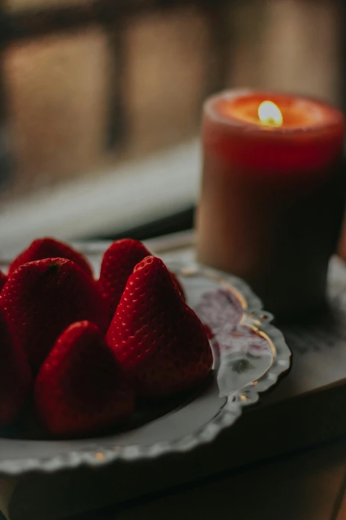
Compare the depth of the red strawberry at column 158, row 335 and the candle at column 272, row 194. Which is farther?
candle
